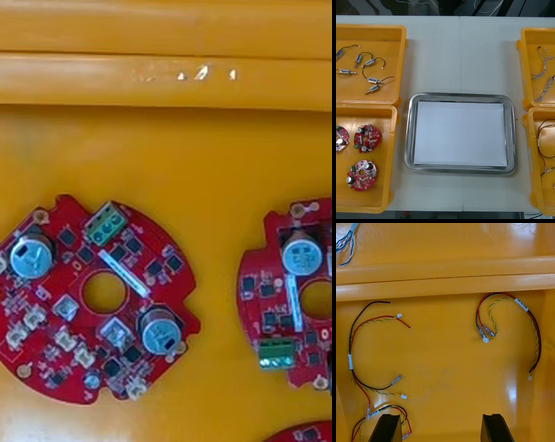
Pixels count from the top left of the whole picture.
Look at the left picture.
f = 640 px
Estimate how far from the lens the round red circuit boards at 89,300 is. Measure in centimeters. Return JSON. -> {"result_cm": 28.0}
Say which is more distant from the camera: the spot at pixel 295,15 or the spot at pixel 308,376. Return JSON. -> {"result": "spot at pixel 308,376"}
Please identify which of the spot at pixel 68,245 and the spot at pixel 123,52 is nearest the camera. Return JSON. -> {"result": "spot at pixel 123,52"}
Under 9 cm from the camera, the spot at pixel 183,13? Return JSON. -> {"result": false}
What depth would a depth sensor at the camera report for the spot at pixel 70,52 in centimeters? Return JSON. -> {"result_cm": 19.4}
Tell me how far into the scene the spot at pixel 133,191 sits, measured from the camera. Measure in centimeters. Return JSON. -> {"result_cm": 27.1}
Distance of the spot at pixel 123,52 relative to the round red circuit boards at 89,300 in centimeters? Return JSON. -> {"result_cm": 12.3}
